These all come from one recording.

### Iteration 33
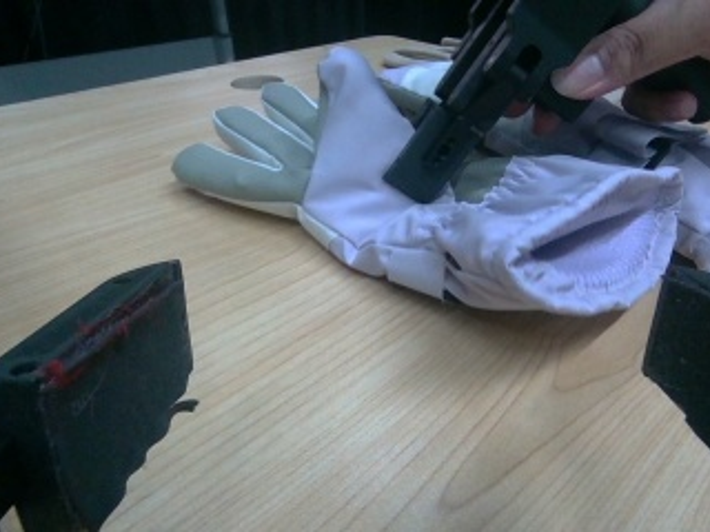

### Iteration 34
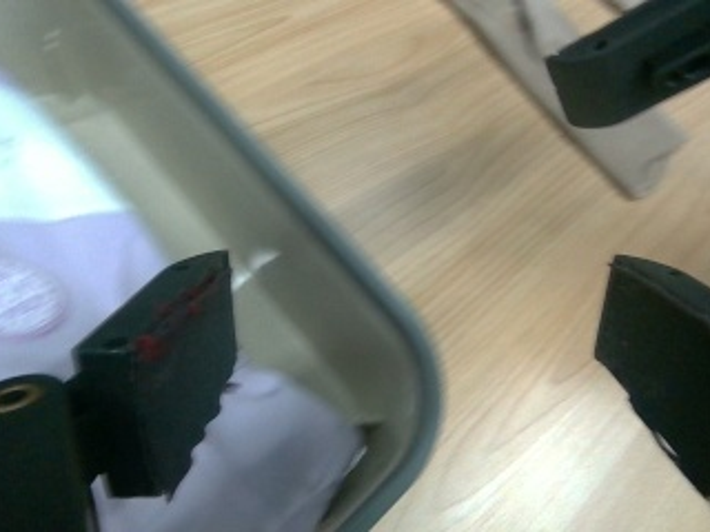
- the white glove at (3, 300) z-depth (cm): 14.1
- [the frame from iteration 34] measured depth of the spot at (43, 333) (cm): 14.2
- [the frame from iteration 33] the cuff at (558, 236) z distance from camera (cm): 15.7
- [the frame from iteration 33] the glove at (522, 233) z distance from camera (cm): 15.3
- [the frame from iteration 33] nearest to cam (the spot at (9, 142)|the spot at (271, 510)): spot at (271, 510)
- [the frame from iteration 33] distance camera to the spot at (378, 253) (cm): 20.0
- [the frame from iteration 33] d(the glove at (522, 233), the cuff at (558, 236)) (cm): 1.4
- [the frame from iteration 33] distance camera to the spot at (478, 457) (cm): 14.1
